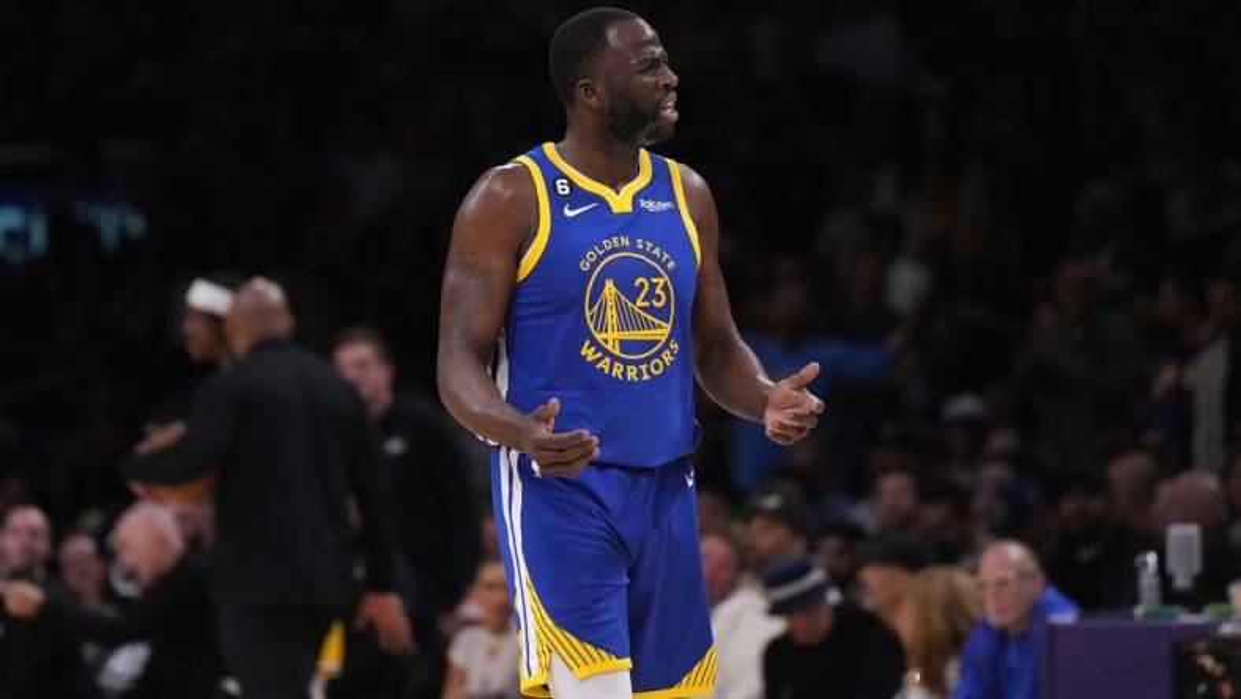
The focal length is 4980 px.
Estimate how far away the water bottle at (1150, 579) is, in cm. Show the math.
Edges: (1148, 550), (1147, 616)
True size ≈ 19.4 cm
Size in the image = √((1148 - 1147)² + (616 - 550)²) = 66 px
Distance = focal length × true size / size in the image = 4980 × 19.4 / 66 = 1463.8 cm
